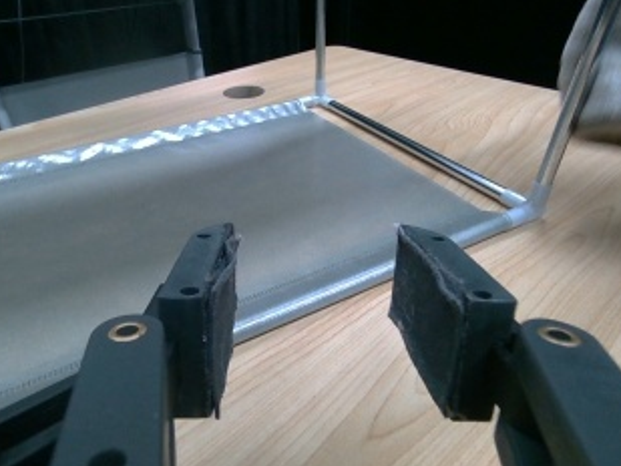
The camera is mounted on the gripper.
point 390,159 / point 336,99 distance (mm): 155
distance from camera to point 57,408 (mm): 62
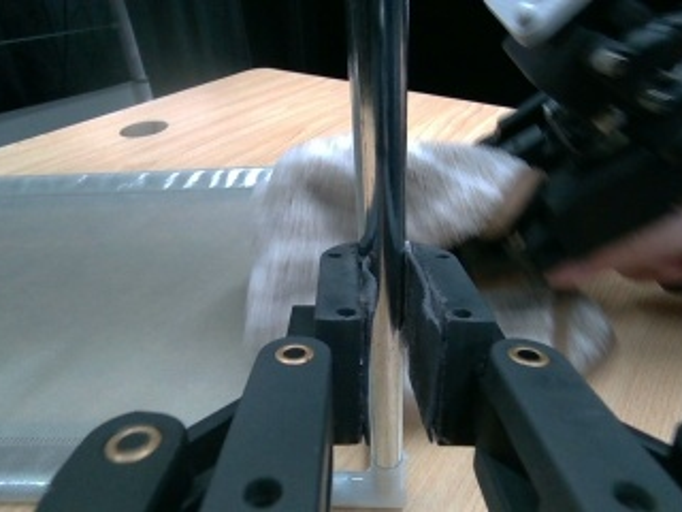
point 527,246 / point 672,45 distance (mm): 72
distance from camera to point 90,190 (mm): 375
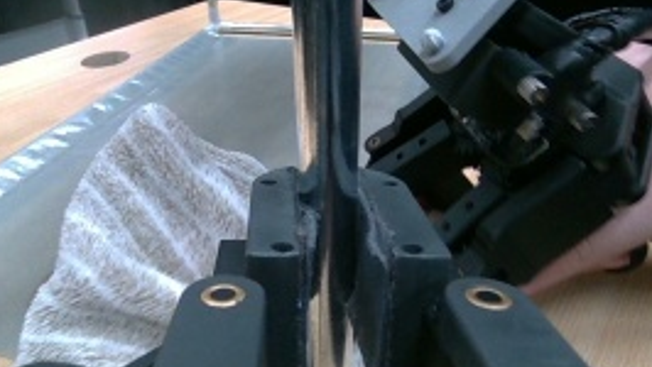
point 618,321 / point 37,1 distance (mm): 1941
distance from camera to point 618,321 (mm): 230
